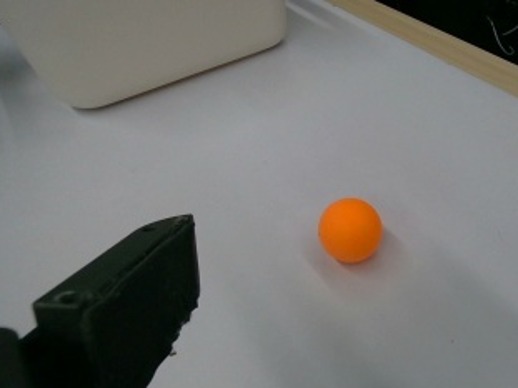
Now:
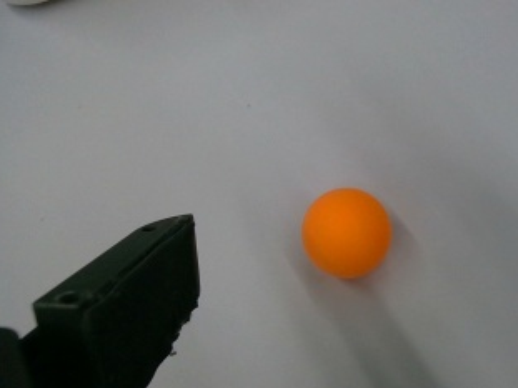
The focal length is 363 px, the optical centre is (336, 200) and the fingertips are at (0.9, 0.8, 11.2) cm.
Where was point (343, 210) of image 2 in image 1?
[346, 210]
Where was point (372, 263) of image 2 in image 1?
[368, 250]
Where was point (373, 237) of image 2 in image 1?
[369, 230]
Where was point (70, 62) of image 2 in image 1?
[124, 142]
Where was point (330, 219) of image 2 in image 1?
[336, 217]
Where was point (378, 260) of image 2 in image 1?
[374, 248]
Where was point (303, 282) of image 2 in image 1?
[315, 270]
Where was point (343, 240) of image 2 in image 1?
[345, 231]
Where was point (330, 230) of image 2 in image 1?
[336, 224]
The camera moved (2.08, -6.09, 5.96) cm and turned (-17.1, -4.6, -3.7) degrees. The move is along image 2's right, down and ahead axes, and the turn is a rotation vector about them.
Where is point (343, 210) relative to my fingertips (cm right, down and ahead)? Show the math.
Match in image 1: (346, 210)
Lens distortion: small
Corrected for the turn = (346, 210) rotated by (17.1, 4.6, 3.7) degrees = (379, 101)
Shift in y = 101 - 210 = -109 px
Pixels from centre = 101 - 200 = -99 px
Depth = (focal length * move down - pixels from centre * move ahead) / shift = (363 * (-6.09) - (-99) * 5.96) / (-109) = (-2210.67 - (-590.04)) / (-109) = -1620.63 / (-109) = 14.9 cm
Right of the camera = (x - centre x) * depth / focal length = (343 - 336) * 14.9 / 363 = 0.3 cm
Down from the camera = (y - centre y) * depth / focal length = (210 - 200) * 14.9 / 363 = 0.4 cm
Offset = (right, down, depth) - fingertips = (0.3, 0.4, 14.9) - (0.9, 0.8, 11.2) = (-0.6, -0.4, 3.7) cm
Would closing now pinch that exact spot? no
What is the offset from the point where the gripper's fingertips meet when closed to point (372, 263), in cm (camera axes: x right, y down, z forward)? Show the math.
Match in image 1: (368, 250)
Lens distortion: small
Corrected for the turn = (368, 250) rotated by (17.1, 4.6, 3.7) degrees = (398, 144)
Shift in y = 144 - 263 = -119 px
Pixels from centre = 144 - 200 = -56 px
Depth = (focal length * move down - pixels from centre * move ahead) / shift = (363 * (-6.09) - (-56) * 5.96) / (-119) = (-2210.67 - (-333.76)) / (-119) = -1876.91 / (-119) = 15.8 cm
Right of the camera = (x - centre x) * depth / focal length = (372 - 336) * 15.8 / 363 = 1.6 cm
Down from the camera = (y - centre y) * depth / focal length = (263 - 200) * 15.8 / 363 = 2.7 cm
Offset = (right, down, depth) - fingertips = (1.6, 2.7, 15.8) - (0.9, 0.8, 11.2) = (0.7, 1.9, 4.6) cm
Would closing now pinch that exact spot? no
